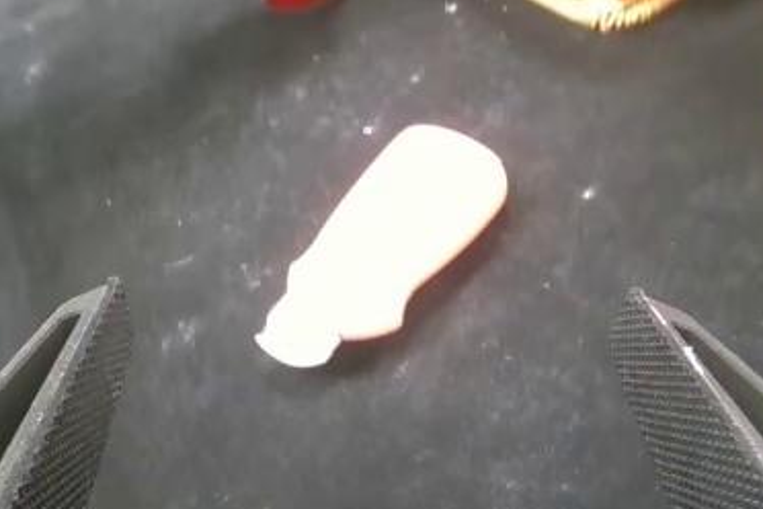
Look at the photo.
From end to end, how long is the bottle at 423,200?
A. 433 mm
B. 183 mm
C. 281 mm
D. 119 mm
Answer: D.
